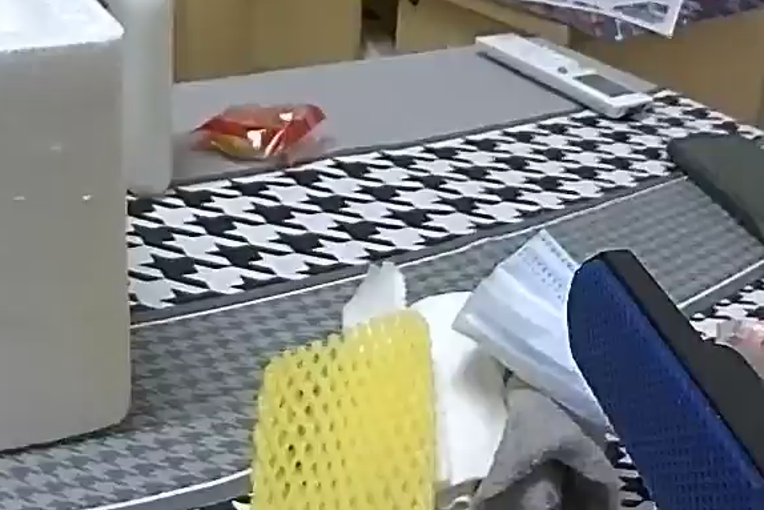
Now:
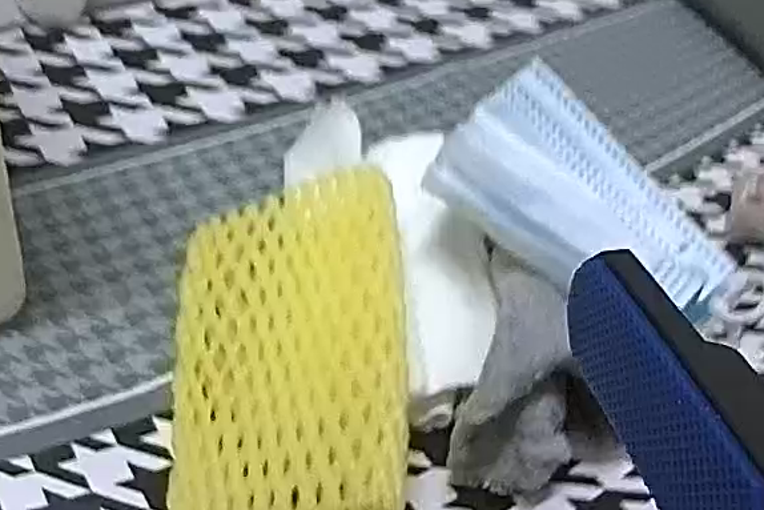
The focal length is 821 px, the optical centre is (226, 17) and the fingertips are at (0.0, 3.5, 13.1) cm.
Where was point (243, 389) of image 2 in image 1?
[309, 474]
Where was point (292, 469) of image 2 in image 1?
out of view
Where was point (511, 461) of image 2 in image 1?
out of view
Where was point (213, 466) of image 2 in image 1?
out of view
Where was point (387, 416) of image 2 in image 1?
[420, 489]
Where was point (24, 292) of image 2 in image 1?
[129, 405]
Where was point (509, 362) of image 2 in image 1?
[514, 453]
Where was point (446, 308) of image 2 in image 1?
[468, 423]
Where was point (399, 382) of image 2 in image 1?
[430, 468]
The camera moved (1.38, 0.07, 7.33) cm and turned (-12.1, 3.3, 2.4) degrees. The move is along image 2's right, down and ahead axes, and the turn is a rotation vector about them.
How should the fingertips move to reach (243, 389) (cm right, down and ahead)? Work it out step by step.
Same point in image 1: (309, 474)
Lens distortion: too large to triangulate
Estimated depth ≈ 19.6 cm
Right of the camera ≈ 0.4 cm
Down from the camera ≈ 9.6 cm
Offset = (right, down, depth) − fingertips = (0.4, 9.6, 19.6) − (0.0, 3.5, 13.1) = (0.4, 6.1, 6.5) cm
Between the fingers? no
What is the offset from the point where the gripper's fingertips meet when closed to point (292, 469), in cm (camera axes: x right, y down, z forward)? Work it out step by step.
Same point in image 1: out of view, so can't triangulate
Estimated depth ≈ 17.0 cm
Right of the camera ≈ 1.5 cm
Down from the camera ≈ 10.5 cm
Offset = (right, down, depth) − fingertips = (1.5, 10.5, 17.0) − (0.0, 3.5, 13.1) = (1.5, 7.0, 3.9) cm
Between the fingers? no
